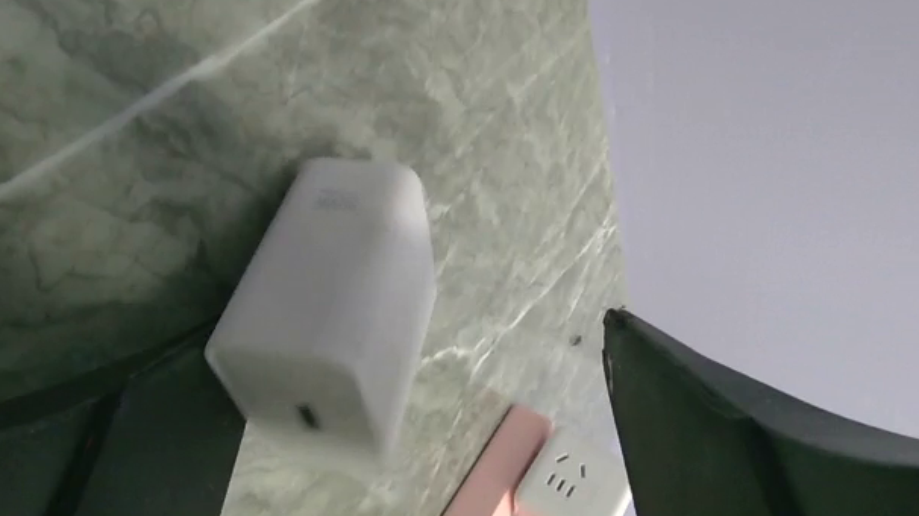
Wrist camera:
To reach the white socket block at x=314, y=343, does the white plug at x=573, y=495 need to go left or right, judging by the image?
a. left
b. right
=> a.
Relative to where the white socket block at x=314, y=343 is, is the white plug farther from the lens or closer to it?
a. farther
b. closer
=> a.
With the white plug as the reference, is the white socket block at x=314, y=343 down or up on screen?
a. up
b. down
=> a.
